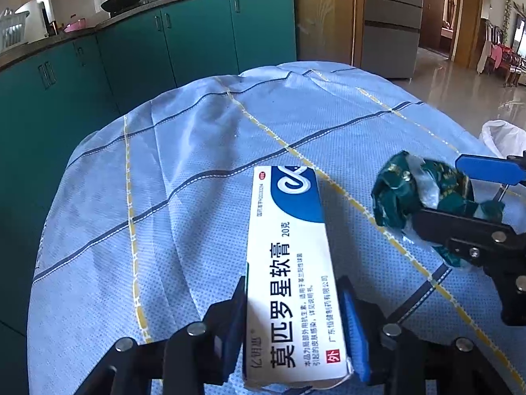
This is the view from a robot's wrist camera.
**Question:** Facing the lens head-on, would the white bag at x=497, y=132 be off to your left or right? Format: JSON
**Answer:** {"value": "left"}

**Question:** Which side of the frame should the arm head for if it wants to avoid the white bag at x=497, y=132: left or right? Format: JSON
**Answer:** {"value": "left"}

